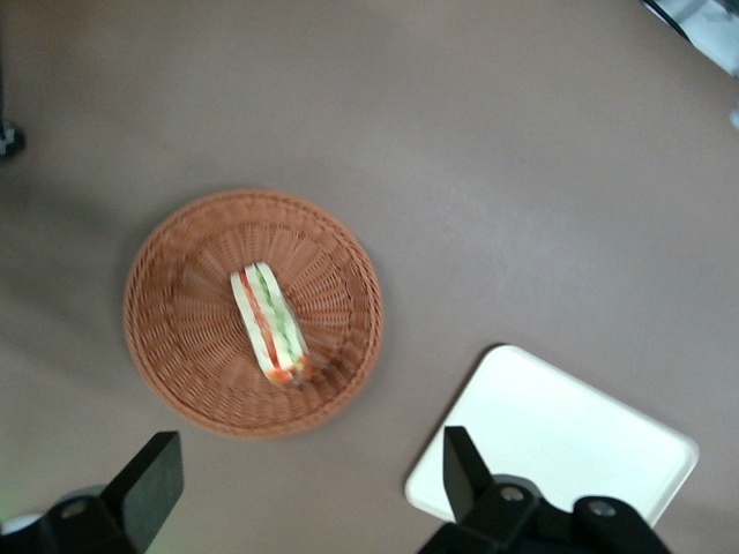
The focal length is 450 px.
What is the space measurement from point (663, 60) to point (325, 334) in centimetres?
54.6

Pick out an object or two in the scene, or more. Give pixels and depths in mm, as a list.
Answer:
- cream tray (566, 444): 638 mm
- round reddish-brown basket (185, 335): 550 mm
- sandwich (269, 323): 479 mm

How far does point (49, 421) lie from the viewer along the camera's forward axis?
0.57 m

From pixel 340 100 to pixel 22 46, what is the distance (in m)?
0.35

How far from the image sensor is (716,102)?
57.3 centimetres

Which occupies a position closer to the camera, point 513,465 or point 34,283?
point 34,283

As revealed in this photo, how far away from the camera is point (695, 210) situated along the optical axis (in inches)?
23.47

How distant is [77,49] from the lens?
19.62 inches

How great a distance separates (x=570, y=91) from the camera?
1.819ft

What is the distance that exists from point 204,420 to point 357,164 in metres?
0.36

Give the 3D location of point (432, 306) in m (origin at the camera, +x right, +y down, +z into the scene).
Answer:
(0.078, 0.031, 0.587)

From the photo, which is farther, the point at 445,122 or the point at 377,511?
the point at 377,511

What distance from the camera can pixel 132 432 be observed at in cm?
58.0

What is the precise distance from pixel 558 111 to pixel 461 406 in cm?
40.4

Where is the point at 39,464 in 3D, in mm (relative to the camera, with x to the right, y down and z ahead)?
(-430, 235, 576)

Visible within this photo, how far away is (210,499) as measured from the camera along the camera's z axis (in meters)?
0.61

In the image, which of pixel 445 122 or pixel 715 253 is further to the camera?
pixel 715 253

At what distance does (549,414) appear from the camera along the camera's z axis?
0.63m
